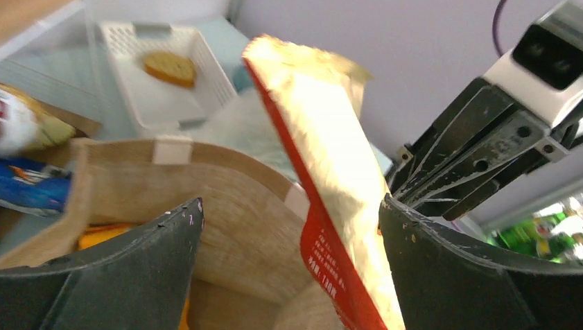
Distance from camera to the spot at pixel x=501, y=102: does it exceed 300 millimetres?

No.

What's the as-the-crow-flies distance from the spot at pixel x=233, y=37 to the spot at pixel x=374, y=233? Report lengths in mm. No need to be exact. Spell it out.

Eight hundred ninety-eight millimetres.

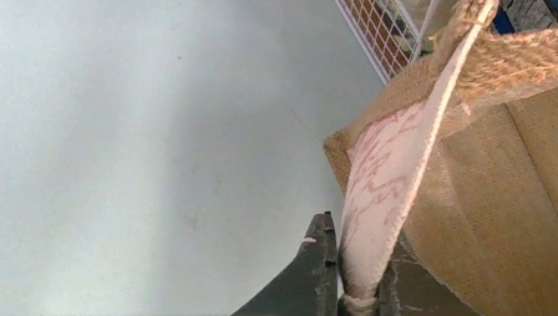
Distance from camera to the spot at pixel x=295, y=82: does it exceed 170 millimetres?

Yes.

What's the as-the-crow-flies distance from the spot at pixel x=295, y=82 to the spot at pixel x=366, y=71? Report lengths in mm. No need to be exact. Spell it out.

Fifty-six millimetres.

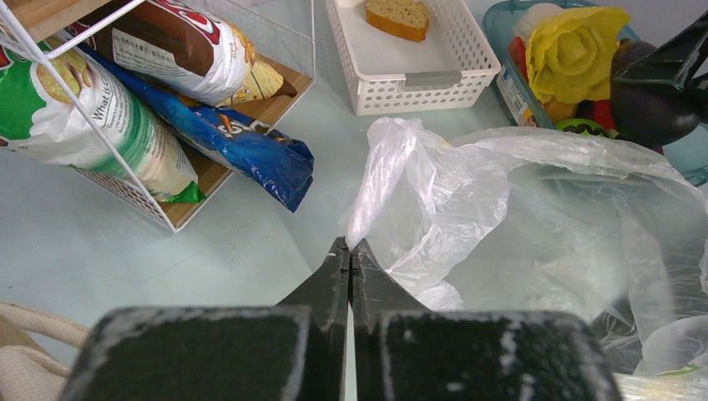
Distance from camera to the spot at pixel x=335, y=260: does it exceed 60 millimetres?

Yes.

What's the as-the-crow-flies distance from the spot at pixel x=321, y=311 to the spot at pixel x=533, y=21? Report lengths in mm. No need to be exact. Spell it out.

Six hundred twenty-five millimetres.

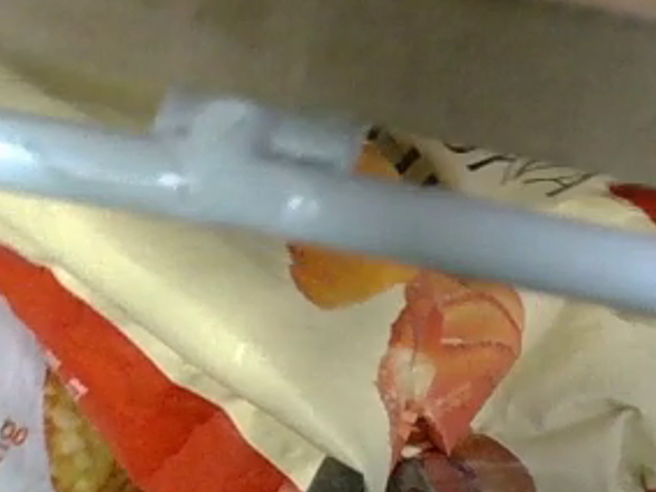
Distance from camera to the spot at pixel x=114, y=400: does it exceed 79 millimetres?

Yes.

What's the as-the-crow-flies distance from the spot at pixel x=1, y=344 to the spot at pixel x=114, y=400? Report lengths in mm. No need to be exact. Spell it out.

Thirty-one millimetres.

